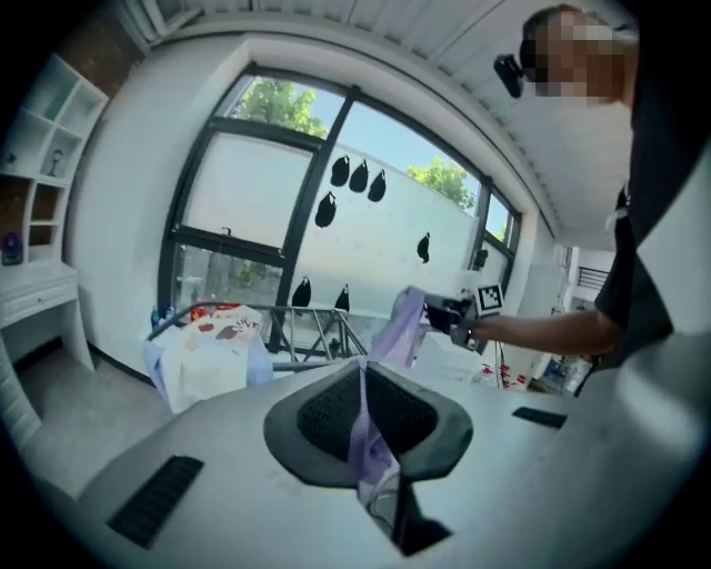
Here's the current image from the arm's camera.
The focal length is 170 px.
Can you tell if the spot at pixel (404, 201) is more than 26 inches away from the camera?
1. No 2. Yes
2
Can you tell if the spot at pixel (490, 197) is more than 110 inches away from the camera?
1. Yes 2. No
2
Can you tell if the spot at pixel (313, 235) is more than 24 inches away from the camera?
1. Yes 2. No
1
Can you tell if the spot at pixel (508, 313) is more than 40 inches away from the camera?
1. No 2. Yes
2
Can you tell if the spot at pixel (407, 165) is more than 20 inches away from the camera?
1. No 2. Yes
2
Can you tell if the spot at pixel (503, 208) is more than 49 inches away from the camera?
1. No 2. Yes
2
